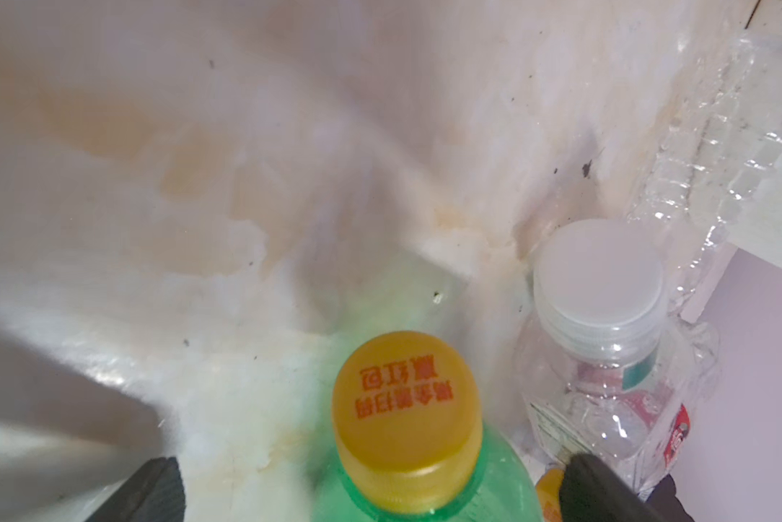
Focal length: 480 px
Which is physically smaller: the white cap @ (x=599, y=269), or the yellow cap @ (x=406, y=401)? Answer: yellow cap
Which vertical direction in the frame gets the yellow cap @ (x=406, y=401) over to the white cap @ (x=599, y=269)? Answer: up
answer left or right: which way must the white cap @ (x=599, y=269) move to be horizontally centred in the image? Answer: left
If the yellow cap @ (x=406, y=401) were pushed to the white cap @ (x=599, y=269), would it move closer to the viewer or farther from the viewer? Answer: farther
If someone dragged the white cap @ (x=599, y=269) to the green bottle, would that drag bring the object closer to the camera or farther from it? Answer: closer
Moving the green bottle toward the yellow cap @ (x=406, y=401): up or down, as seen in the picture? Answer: up
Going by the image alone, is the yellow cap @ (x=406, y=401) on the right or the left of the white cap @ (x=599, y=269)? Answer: left
